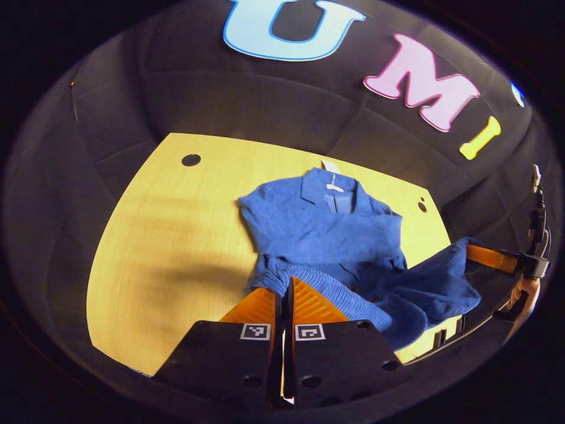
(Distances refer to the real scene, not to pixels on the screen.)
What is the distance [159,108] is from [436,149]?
915 millimetres

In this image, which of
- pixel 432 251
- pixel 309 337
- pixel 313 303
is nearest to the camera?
pixel 309 337

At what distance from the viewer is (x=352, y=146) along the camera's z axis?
55.5cm

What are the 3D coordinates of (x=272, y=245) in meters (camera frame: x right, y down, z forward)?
(-0.020, 0.073, 0.360)

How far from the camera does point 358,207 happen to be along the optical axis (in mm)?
483

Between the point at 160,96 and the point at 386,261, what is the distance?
0.787 m

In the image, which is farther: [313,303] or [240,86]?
[240,86]

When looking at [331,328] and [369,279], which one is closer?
[331,328]

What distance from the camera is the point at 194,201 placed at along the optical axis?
42.1 centimetres

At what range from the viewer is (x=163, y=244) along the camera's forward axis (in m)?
0.337

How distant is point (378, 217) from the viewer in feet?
1.520

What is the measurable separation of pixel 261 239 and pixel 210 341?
0.305 meters

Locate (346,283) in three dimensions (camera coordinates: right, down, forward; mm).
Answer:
(135, 171, 354)

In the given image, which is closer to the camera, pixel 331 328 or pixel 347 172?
pixel 331 328

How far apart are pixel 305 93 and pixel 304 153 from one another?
248 mm

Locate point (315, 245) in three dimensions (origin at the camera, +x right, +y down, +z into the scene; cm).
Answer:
(7.0, 8.1, 38.4)

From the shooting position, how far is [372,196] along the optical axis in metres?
0.546

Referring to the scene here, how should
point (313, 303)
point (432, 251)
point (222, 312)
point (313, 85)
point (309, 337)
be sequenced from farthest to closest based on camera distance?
point (432, 251), point (313, 85), point (222, 312), point (313, 303), point (309, 337)

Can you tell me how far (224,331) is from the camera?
6.8cm

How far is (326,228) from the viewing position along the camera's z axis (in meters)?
0.424

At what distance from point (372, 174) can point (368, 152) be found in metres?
0.103

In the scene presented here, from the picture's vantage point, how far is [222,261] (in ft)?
1.147

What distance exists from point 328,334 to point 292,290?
58 mm
